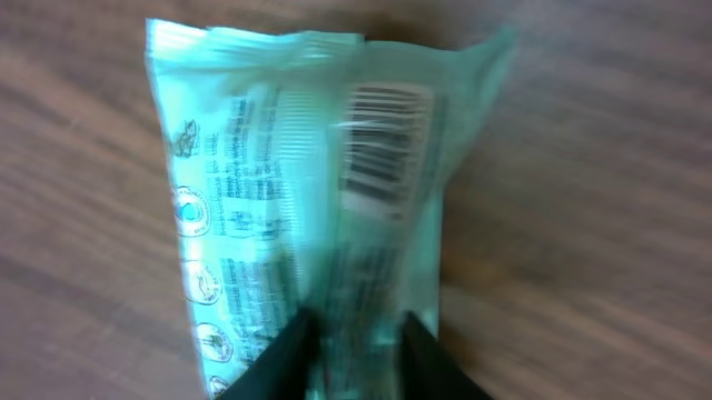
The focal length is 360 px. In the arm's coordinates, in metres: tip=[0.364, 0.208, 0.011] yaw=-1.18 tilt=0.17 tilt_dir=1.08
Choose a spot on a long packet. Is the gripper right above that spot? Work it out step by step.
Long packet: pixel (323, 121)
Where the gripper would land: (352, 330)
Gap right in the picture ≈ -0.007 m
Gap up in the picture ≈ 0.054 m
Picture right, in the arm's axes = (cos(yaw), sin(yaw)) = (cos(-1.18), sin(-1.18)) = (0.381, -0.925)
Picture up, in the arm's axes = (-sin(yaw), cos(yaw)) = (0.925, 0.381)
Move = gap right · picture right + gap up · picture up = -0.007 · (0.381, -0.925) + 0.054 · (0.925, 0.381) = (0.047, 0.027) m
New position = tip + move = (0.364, 0.208) + (0.047, 0.027) = (0.411, 0.235) m
Distance to move = √(0.047² + 0.027²) = 0.054 m
Lined up (within 0.02 m)? 0.054 ≥ 0.02, so no
